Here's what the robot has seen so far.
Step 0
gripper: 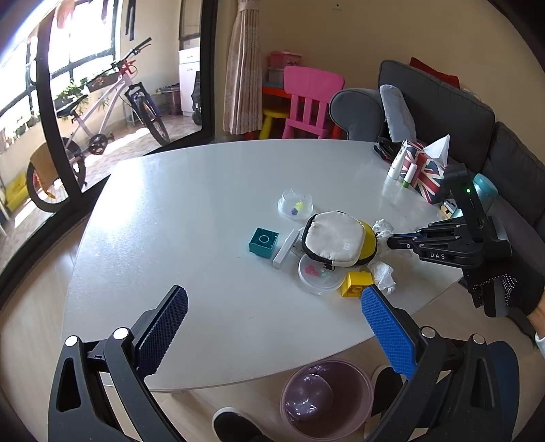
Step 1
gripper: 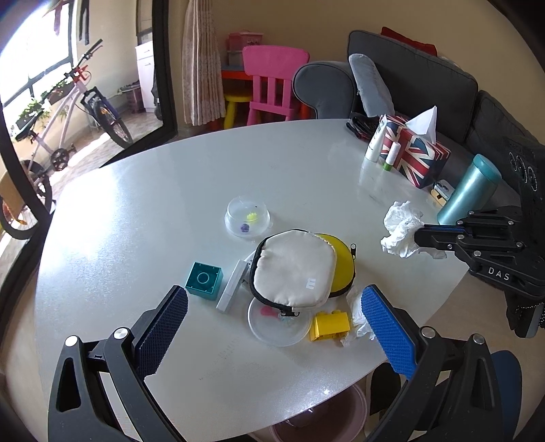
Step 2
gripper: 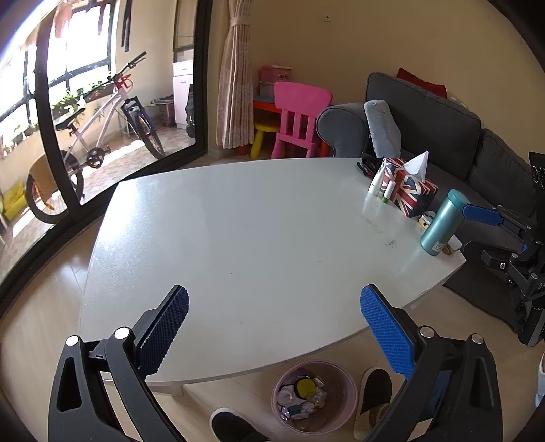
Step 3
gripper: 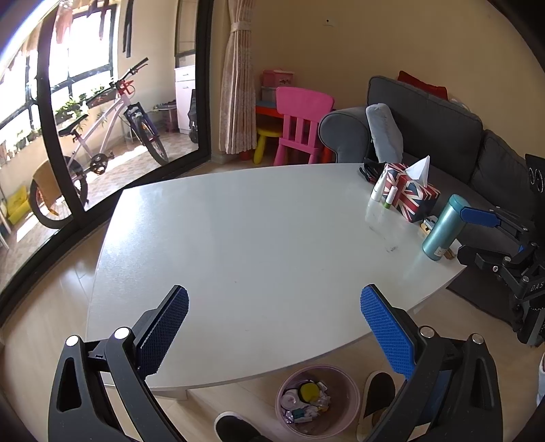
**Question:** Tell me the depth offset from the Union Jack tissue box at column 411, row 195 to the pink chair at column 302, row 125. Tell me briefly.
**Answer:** It's 70.4 cm deeper.

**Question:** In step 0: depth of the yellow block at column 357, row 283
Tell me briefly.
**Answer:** 23.2 cm, roughly.

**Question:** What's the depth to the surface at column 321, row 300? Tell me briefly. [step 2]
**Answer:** Approximately 31.5 cm.

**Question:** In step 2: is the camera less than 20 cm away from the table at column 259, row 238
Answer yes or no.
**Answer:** no

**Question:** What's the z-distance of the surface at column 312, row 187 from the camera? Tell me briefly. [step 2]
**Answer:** I'd estimate 54.6 cm.

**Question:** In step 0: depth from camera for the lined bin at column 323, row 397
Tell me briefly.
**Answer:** Somewhere near 46.6 cm.

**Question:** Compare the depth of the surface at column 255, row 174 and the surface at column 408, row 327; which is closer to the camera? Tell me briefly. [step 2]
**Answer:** The surface at column 408, row 327, it seems.

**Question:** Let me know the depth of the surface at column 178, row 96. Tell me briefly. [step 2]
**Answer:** Estimated at 176.6 cm.

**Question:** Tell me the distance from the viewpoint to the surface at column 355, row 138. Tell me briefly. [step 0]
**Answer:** 76.5 cm, roughly.

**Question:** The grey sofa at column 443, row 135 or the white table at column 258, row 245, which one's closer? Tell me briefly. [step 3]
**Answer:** That would be the white table.

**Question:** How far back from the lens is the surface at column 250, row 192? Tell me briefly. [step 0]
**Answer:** That's 38.5 cm.

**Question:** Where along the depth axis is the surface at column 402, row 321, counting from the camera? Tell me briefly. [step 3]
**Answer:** Maybe 7.3 cm.

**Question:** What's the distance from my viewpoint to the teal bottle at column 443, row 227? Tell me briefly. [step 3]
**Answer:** It's 35.9 cm away.

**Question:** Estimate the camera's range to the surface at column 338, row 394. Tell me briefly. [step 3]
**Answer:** Roughly 46.6 cm from the viewpoint.

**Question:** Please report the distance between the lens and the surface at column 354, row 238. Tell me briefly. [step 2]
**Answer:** 42.1 cm.

